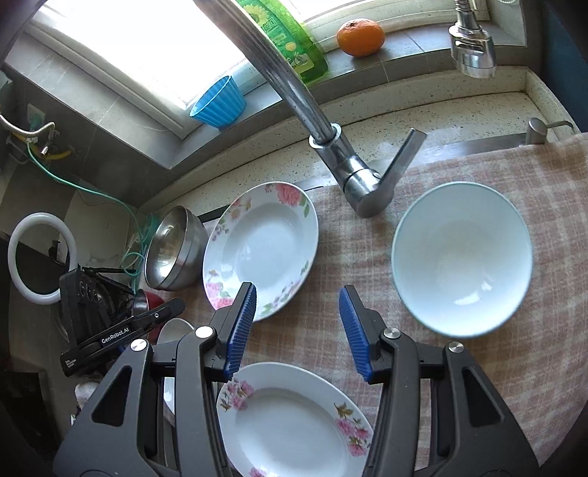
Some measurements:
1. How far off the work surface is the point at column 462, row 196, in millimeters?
It's 53mm up.
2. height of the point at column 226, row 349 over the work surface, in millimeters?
Its height is 159mm.
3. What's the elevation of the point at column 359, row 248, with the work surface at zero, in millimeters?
Its height is 0mm.
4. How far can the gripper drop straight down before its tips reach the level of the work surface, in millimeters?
I'd estimate 101mm.
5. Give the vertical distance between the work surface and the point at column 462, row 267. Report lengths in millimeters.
It's 15mm up.
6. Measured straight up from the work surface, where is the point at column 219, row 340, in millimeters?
It's 159mm up.
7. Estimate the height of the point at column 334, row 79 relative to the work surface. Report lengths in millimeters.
Its height is 46mm.
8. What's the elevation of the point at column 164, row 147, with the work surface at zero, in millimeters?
Its height is 81mm.
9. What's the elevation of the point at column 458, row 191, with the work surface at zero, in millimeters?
Its height is 56mm.
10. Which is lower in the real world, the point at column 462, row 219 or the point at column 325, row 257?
The point at column 325, row 257 is lower.
